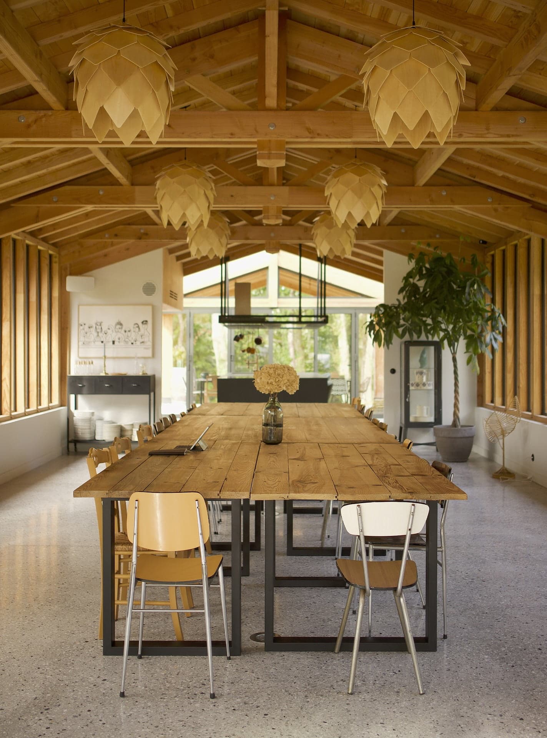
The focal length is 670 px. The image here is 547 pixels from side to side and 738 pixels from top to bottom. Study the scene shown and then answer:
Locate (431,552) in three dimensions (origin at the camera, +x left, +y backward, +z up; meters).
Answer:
(-0.75, -3.19, -0.87)

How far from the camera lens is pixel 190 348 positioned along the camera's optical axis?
47.1 ft

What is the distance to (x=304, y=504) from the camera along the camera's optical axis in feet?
21.2

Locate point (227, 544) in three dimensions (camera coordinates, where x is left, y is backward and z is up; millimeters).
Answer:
(330, -4840, -1266)

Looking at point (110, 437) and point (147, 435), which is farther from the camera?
point (110, 437)

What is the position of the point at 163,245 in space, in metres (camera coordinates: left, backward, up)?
(1.67, -10.16, 1.87)

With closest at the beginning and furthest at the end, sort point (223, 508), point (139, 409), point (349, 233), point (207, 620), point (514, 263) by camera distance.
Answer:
point (207, 620) < point (349, 233) < point (223, 508) < point (514, 263) < point (139, 409)

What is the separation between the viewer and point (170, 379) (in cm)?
1440

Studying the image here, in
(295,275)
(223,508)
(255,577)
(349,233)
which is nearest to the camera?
(255,577)

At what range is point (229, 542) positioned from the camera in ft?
16.3

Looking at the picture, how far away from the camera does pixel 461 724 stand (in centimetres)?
257

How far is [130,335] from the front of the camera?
33.5 feet

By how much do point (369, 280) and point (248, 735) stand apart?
39.6 feet

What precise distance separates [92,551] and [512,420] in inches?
204

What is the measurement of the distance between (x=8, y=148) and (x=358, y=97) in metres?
3.18

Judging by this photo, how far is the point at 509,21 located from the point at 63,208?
203 inches

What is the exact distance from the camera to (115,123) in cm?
216

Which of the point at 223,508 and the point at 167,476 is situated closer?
the point at 167,476

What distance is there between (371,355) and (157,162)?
7758 mm

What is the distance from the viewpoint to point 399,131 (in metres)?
2.40

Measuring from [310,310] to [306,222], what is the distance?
358 cm

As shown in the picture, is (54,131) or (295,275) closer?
(54,131)

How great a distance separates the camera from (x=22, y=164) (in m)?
6.30
